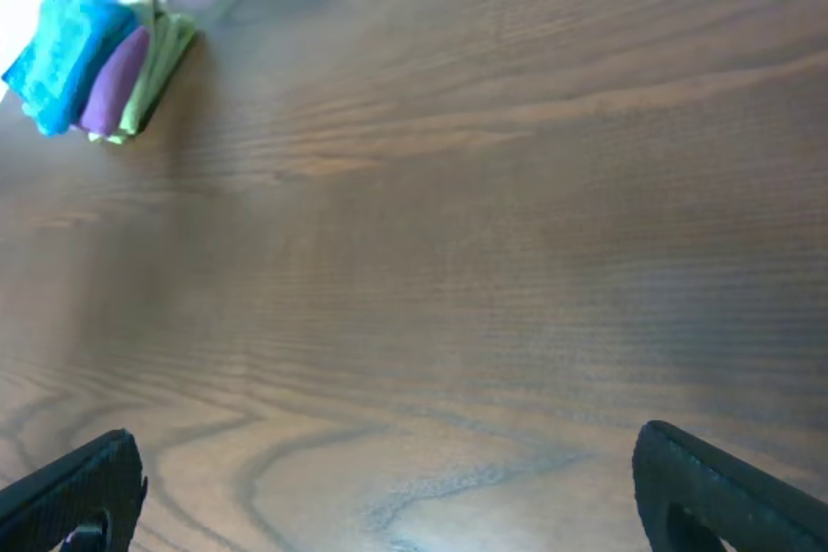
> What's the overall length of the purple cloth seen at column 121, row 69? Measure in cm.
Probably 11.8 cm.
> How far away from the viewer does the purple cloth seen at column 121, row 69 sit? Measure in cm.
Approximately 53.5 cm.
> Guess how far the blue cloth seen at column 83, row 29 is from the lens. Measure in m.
The blue cloth seen at column 83, row 29 sits about 0.529 m away.
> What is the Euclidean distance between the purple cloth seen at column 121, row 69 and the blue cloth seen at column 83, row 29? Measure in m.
The distance is about 0.056 m.
